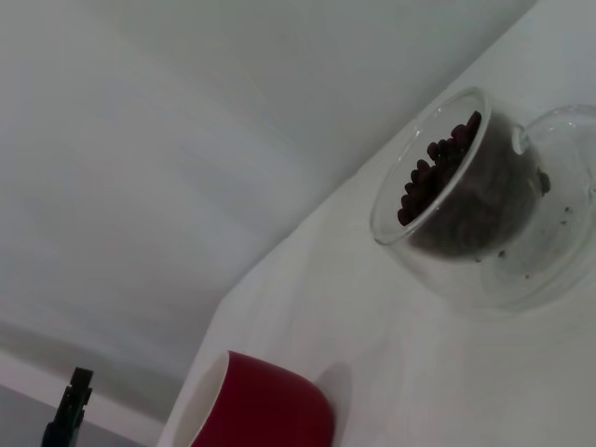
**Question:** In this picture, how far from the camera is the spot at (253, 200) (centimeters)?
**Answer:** It's 75.9 centimeters away.

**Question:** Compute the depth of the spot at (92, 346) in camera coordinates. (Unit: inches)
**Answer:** About 51.8 inches from the camera.

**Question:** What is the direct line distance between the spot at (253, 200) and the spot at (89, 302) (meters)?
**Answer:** Just about 0.555 meters.

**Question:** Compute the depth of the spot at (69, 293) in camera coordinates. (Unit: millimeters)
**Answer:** It's about 1129 millimeters away.

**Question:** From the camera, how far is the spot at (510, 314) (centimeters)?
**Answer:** I'd say 27.8 centimeters.

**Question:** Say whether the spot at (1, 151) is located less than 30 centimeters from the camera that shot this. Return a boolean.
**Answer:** false

